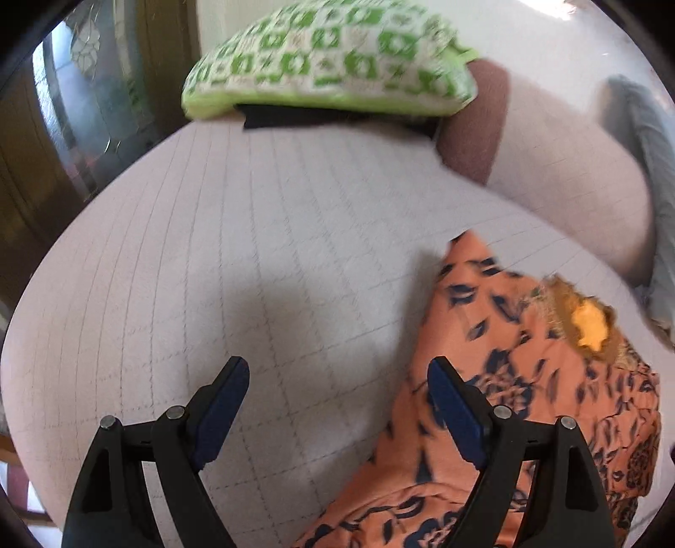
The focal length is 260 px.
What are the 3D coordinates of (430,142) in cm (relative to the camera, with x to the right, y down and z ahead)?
(15.6, -24.4, 36.2)

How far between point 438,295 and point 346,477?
12.3 cm

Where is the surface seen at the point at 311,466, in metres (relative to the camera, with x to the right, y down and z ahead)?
(-0.015, 0.101, 0.122)

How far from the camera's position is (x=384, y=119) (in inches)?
14.29

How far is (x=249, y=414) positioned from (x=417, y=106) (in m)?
0.35

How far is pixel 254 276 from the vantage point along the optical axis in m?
0.19

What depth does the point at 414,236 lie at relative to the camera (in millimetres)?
230

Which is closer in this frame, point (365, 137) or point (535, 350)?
point (535, 350)

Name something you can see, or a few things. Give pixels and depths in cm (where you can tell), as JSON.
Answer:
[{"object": "quilted bed", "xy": [253, 253], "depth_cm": 20.5}, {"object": "green patterned pillow", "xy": [329, 59]}]

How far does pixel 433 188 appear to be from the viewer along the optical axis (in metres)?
0.28

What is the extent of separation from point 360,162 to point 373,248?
0.14 m

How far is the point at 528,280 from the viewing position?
0.18m

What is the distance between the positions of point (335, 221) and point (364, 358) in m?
0.13

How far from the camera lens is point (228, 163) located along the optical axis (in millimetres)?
283

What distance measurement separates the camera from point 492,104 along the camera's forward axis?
25.5cm

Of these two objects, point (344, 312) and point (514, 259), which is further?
point (514, 259)

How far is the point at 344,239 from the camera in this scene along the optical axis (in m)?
0.22
